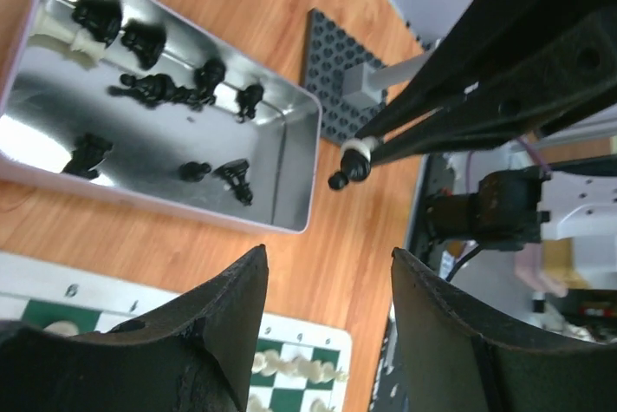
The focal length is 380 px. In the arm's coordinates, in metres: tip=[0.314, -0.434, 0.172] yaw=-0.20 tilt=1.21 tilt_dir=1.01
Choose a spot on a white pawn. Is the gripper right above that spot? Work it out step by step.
White pawn: at (79, 41)
Where the gripper would land: (174, 261)
Error right in the image ≈ -0.076 m
Error up in the image ≈ 0.123 m
Image right, in the arm's axes = (cos(yaw), sin(yaw)) = (cos(-0.20), sin(-0.20)) = (0.980, -0.199)
Image up, in the arm's axes = (-sin(yaw), cos(yaw)) = (0.199, 0.980)
Move = error right × image right + error up × image up = -0.076 × (0.980, -0.199) + 0.123 × (0.199, 0.980) = (-0.050, 0.136) m
Goal = tip + move = (0.314, -0.434) + (-0.050, 0.136) = (0.264, -0.298) m
Distance to move = √((-0.050)² + 0.136²) = 0.145 m
Lined up (within 0.02 m)? 0.145 ≥ 0.02, so no
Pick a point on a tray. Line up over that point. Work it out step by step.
Tray: at (59, 106)
Where the gripper would land: (174, 261)
Error right in the image ≈ -0.079 m
Error up in the image ≈ 0.087 m
Image right, in the arm's axes = (cos(yaw), sin(yaw)) = (cos(-0.20), sin(-0.20)) = (0.980, -0.199)
Image up, in the arm's axes = (-sin(yaw), cos(yaw)) = (0.199, 0.980)
Move = error right × image right + error up × image up = -0.079 × (0.980, -0.199) + 0.087 × (0.199, 0.980) = (-0.060, 0.101) m
Goal = tip + move = (0.314, -0.434) + (-0.060, 0.101) = (0.254, -0.333) m
Distance to move = √((-0.060)² + 0.101²) = 0.117 m
Lined up before the move (within 0.02 m)? 0.117 ≥ 0.02, so no
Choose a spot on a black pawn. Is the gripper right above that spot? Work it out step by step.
Black pawn: at (194, 171)
Where the gripper would land: (174, 261)
Error right in the image ≈ 0.003 m
Error up in the image ≈ 0.064 m
Image right, in the arm's axes = (cos(yaw), sin(yaw)) = (cos(-0.20), sin(-0.20)) = (0.980, -0.199)
Image up, in the arm's axes = (-sin(yaw), cos(yaw)) = (0.199, 0.980)
Move = error right × image right + error up × image up = 0.003 × (0.980, -0.199) + 0.064 × (0.199, 0.980) = (0.016, 0.062) m
Goal = tip + move = (0.314, -0.434) + (0.016, 0.062) = (0.330, -0.372) m
Distance to move = √(0.016² + 0.062²) = 0.064 m
Lined up (within 0.02 m)? 0.064 ≥ 0.02, so no
